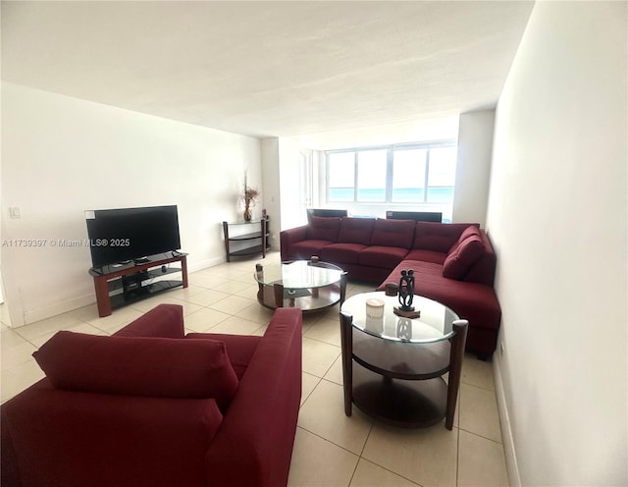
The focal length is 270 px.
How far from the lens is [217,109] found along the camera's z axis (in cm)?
354

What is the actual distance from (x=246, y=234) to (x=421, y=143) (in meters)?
4.93

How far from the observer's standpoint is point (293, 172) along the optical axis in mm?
6203

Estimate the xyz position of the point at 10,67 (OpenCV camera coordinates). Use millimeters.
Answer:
(-2501, -1451, 2258)

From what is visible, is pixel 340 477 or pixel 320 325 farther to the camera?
pixel 320 325

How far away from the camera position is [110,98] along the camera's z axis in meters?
3.04

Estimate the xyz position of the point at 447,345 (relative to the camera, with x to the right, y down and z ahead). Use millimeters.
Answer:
(916, 694, 1874)

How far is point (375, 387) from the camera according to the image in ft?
5.87

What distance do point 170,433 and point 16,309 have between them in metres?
3.29

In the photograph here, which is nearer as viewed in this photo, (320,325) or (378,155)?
(320,325)

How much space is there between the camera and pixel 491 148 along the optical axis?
3932 mm

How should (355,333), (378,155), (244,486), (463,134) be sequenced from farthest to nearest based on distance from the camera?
(378,155)
(463,134)
(355,333)
(244,486)

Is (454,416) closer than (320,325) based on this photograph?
Yes

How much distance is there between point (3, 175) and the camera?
2.58 metres

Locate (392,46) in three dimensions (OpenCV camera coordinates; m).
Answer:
(0.59, -1.48, 2.06)

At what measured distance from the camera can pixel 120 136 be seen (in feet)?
11.3

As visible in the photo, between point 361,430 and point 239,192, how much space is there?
462 cm

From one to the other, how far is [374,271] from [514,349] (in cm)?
222

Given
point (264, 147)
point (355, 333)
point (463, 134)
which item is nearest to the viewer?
point (355, 333)

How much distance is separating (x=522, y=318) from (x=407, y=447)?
914 mm

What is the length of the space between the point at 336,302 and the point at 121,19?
9.13ft

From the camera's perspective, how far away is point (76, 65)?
224cm

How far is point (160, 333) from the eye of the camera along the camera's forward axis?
1.48 metres
